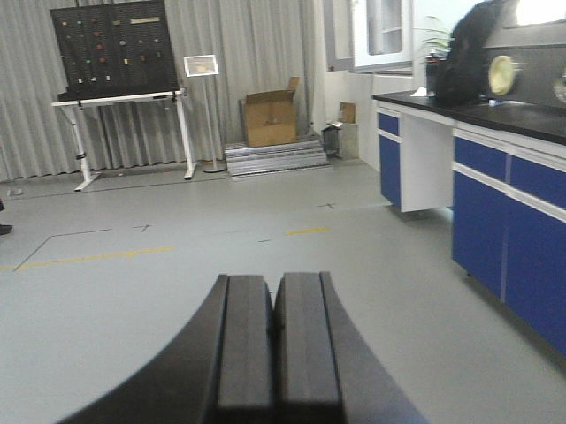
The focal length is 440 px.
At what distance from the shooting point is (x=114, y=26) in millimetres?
3855

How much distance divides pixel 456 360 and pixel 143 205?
104.82 inches

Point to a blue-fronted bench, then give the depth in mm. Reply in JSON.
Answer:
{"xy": [504, 222], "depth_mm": 1557}

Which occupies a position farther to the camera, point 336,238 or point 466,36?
point 336,238

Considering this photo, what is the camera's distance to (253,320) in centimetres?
9.5

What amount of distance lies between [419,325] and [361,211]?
1.301m

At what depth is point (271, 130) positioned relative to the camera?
4.323 m

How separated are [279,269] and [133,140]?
3.110 metres

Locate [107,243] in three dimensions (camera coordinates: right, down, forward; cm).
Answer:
(-105.6, 32.5, 279.2)

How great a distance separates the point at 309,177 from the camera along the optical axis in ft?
12.691

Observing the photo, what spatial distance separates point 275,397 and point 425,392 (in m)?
1.472

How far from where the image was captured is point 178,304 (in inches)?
77.99

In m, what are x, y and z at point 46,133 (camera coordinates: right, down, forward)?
(-2.422, -0.629, 4.694)

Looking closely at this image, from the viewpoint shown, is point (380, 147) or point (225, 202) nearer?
point (380, 147)

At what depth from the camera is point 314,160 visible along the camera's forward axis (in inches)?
165.58

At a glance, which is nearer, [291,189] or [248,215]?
[248,215]

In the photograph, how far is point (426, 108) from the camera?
6.668ft

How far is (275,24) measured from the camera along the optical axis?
4582 millimetres
